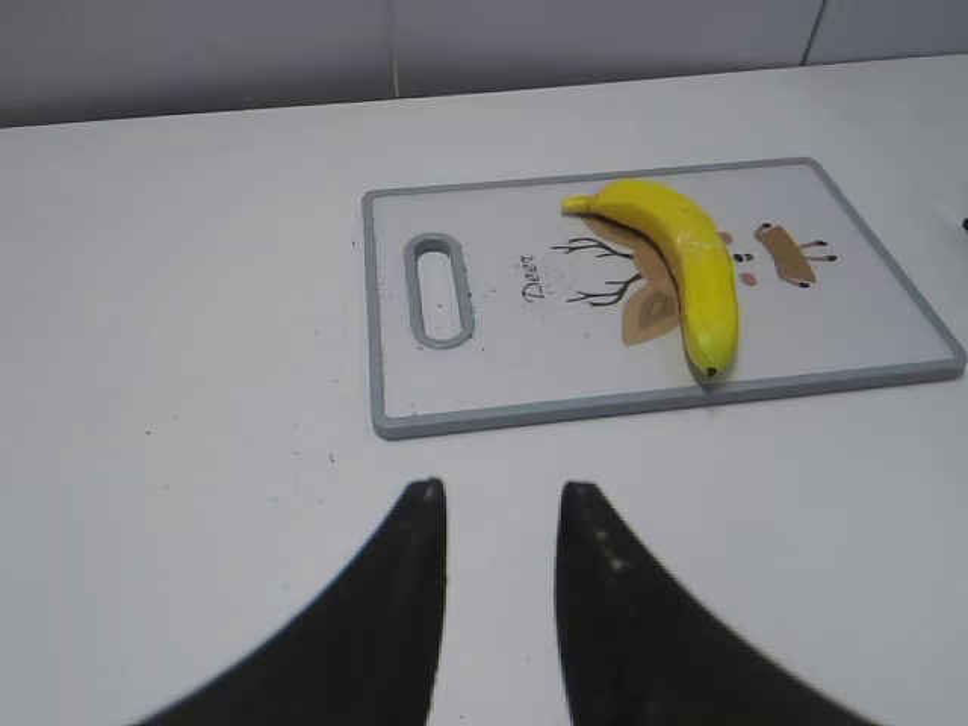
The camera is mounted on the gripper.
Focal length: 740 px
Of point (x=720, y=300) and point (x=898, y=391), point (x=720, y=300) is higher.
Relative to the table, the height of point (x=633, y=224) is 0.6 in.
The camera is 13.7 in above the table.
